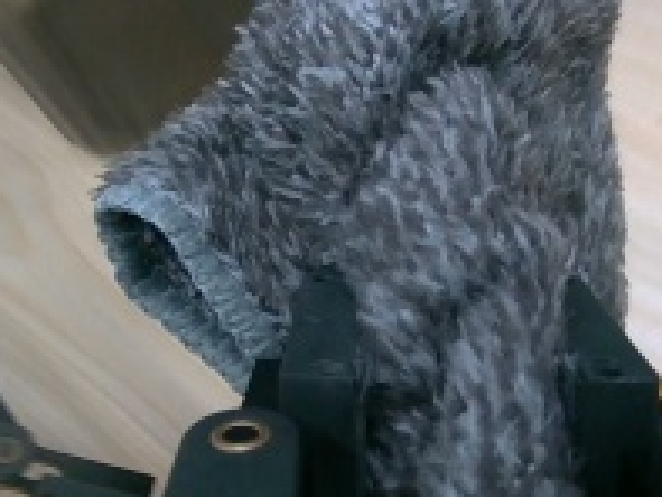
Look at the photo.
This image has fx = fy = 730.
* **depth to the point at (438, 475) (cm):** 7.0
* **far object the point at (327, 491) vs the point at (129, 38):** point at (129, 38)
* **the point at (438, 475) distance from the point at (75, 193) (cm):** 25.4
* **deeper object, the point at (119, 129) vs the point at (505, 350):** point at (119, 129)
